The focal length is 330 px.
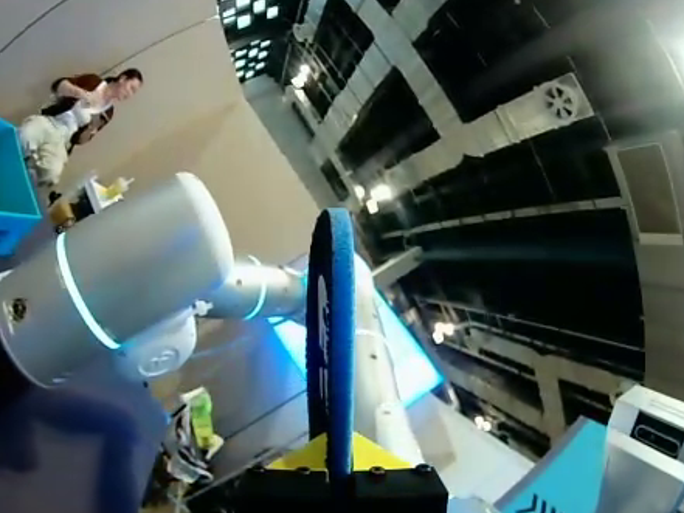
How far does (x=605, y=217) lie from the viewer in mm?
3328

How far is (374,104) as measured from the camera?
5.798 metres

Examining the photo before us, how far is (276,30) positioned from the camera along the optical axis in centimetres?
571.3

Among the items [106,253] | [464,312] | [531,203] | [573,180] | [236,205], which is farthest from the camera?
[464,312]

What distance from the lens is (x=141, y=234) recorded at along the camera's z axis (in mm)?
180

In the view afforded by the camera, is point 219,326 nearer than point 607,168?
Yes

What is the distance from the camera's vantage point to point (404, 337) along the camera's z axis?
5.768 ft

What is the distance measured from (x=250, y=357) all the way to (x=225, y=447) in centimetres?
64.8

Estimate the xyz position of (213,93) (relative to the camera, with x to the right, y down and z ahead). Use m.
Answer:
(-1.015, -1.347, 2.273)

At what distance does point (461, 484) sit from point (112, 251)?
299.3 centimetres

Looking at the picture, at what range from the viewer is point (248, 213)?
89.87 inches

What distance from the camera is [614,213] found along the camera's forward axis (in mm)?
3179

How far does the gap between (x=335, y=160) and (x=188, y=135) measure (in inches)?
222.96

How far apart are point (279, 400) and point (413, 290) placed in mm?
6068

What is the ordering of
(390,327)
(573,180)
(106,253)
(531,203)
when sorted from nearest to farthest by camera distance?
1. (106,253)
2. (390,327)
3. (573,180)
4. (531,203)

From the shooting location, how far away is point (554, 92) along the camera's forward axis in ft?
10.037

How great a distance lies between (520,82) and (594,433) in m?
3.998

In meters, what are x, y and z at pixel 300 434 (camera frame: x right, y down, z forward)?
(-0.271, 1.117, 1.843)

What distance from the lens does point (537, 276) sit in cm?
471.0

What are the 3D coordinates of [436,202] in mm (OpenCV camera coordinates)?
(1798, -1077, 6088)

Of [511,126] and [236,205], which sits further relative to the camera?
[511,126]

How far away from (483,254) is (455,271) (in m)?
0.931

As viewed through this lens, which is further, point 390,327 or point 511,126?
point 511,126
